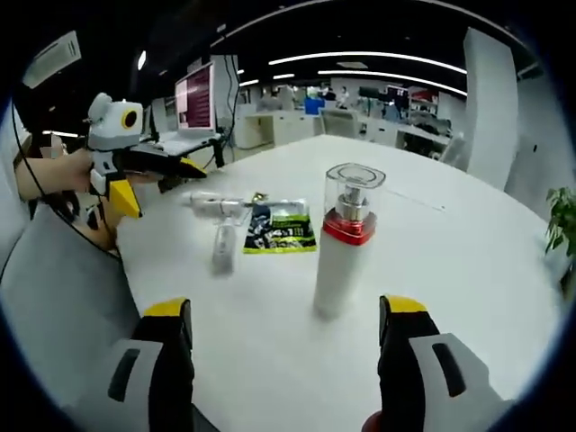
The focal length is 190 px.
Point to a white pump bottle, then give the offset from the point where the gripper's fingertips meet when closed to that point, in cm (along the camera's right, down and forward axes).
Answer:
(346, 248), offset (3.6, -3.1, 1.2)

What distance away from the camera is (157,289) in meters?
0.236

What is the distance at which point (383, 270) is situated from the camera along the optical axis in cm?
25.2

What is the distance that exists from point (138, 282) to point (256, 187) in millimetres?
371

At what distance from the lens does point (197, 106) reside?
52.4 centimetres

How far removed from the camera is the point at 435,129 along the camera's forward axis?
190.5 cm

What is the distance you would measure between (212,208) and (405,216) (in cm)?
42.1

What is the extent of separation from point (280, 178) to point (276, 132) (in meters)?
2.674

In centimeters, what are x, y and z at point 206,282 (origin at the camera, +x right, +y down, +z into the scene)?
(-11.5, 9.5, 25.4)

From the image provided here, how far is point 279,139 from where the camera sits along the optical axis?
2932 mm

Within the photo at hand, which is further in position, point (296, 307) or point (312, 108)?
point (312, 108)

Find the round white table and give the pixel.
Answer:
(485, 270)

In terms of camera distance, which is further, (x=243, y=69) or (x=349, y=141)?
(x=243, y=69)

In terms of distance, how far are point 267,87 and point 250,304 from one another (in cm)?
590.6

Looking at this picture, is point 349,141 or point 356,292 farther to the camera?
point 349,141

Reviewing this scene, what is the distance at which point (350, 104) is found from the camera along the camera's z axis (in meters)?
4.834

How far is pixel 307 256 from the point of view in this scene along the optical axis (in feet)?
0.956

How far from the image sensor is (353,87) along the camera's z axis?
456.0 cm

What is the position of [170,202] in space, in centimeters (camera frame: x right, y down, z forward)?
(-32.4, -4.4, 47.4)
